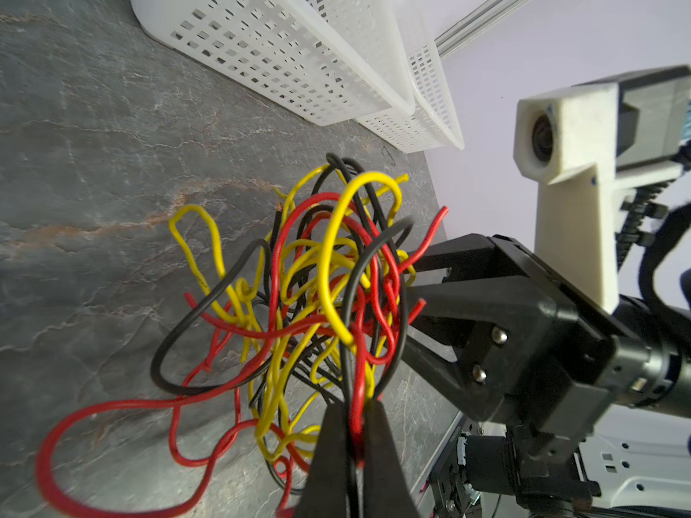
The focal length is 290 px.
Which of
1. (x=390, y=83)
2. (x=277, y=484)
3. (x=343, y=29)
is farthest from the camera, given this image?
(x=343, y=29)

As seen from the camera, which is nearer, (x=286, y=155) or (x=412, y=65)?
(x=286, y=155)

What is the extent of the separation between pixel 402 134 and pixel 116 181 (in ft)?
1.319

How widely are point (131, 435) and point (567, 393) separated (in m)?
0.192

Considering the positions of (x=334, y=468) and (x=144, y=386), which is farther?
(x=144, y=386)

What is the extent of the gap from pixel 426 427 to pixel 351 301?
353 mm

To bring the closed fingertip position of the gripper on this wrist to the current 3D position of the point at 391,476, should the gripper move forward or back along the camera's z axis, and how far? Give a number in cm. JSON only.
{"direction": "back", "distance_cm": 3.3}

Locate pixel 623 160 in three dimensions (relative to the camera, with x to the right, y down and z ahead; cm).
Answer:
(10.4, -3.4, 10.7)

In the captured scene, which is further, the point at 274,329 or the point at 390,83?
the point at 390,83

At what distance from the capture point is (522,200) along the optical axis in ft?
2.118

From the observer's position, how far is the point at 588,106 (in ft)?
0.329

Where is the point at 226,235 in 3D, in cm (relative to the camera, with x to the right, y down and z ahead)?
(-8.5, -1.6, 21.0)

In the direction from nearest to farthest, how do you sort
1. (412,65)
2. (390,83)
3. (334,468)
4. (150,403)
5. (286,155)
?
(334,468)
(150,403)
(286,155)
(390,83)
(412,65)

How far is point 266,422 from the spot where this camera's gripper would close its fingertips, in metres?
0.045

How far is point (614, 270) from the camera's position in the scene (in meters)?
0.115

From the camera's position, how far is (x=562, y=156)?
0.355 feet

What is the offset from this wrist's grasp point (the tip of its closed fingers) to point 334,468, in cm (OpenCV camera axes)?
(-0.3, -0.5, -2.8)

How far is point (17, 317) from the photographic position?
0.122 metres

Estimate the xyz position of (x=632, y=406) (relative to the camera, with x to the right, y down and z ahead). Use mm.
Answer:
(125, 60, 126)

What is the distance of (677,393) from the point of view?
12.9 cm

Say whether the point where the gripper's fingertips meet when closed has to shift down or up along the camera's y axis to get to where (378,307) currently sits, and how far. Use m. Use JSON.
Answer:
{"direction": "up", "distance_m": 0.032}

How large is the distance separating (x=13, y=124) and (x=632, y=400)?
0.296 m

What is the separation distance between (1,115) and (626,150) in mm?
262

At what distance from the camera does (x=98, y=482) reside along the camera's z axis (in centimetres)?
12.9

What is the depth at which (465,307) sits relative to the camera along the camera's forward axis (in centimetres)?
12.3

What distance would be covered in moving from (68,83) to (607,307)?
279 mm

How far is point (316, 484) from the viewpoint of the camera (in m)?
0.065
